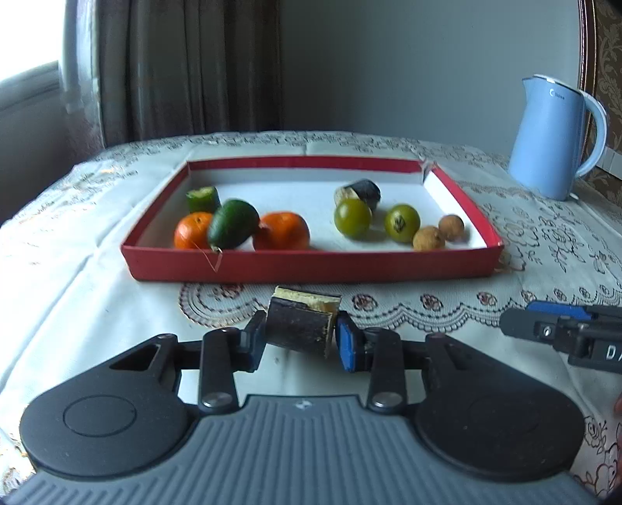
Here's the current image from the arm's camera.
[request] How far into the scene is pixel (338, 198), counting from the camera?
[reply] About 276 mm
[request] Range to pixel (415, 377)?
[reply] About 149 mm
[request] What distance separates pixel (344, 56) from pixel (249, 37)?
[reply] About 391 mm
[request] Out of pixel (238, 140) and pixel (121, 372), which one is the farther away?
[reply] Pixel (238, 140)
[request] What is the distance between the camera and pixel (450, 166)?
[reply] About 454 mm
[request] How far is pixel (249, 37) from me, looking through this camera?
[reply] About 912 mm
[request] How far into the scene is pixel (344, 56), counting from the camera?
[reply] About 987 mm
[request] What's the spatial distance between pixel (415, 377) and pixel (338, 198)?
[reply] About 180 mm
